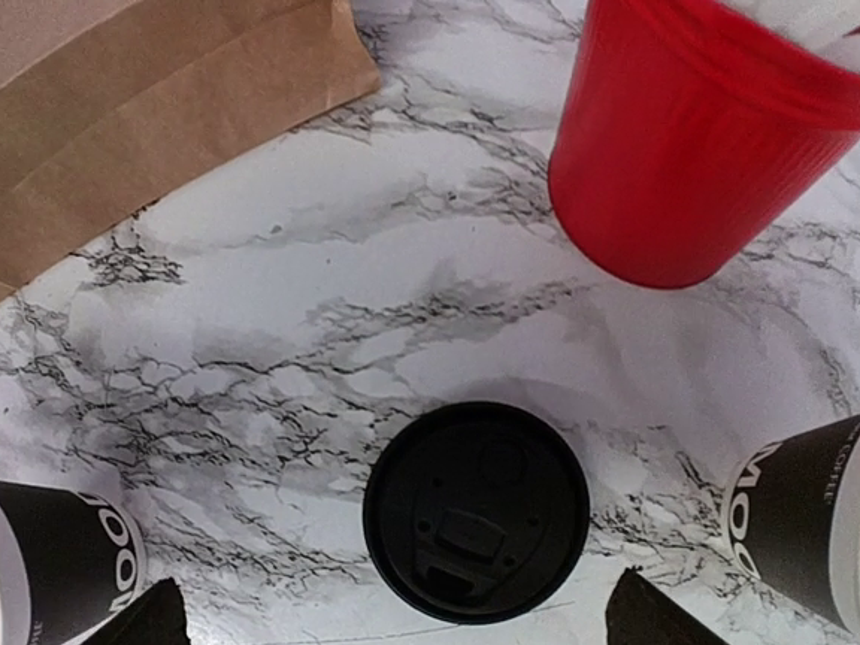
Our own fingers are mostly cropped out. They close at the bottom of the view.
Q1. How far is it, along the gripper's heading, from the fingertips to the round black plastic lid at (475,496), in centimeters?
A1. 7.9

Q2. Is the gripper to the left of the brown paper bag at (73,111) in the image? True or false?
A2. False

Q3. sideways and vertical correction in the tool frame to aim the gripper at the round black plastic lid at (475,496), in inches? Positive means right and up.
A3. (1.2, -1.5)

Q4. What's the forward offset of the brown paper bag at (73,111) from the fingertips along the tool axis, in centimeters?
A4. 15.1

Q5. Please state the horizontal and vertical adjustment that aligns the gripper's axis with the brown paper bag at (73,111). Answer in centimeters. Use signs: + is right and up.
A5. (-14.2, 10.5)

